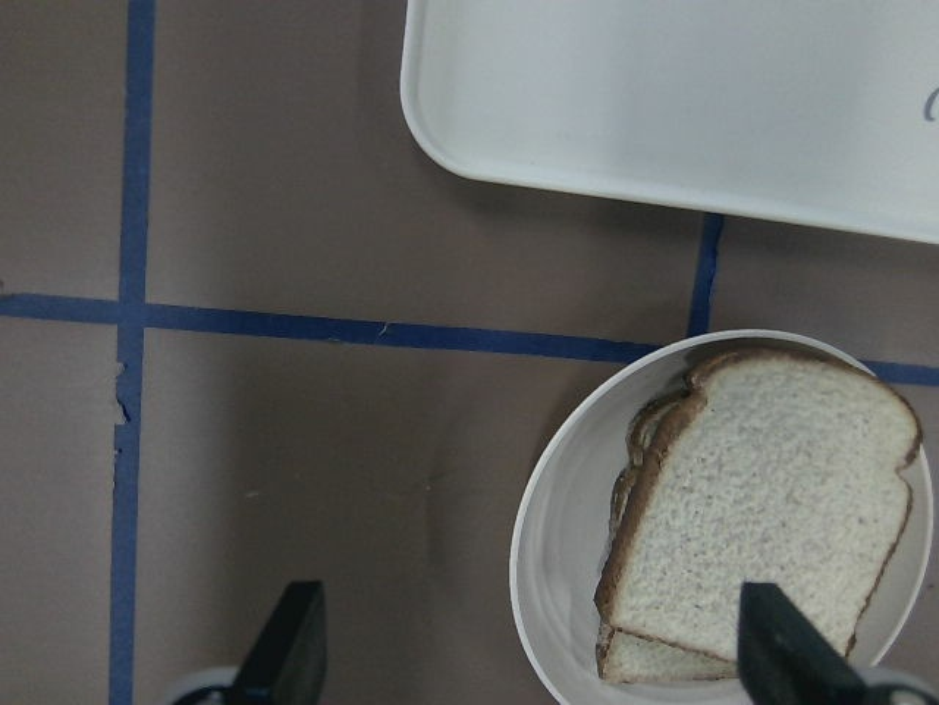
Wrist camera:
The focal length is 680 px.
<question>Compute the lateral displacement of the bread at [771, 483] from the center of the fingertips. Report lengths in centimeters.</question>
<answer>11.0 centimeters right</answer>
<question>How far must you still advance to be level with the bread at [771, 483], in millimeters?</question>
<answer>123 millimeters</answer>
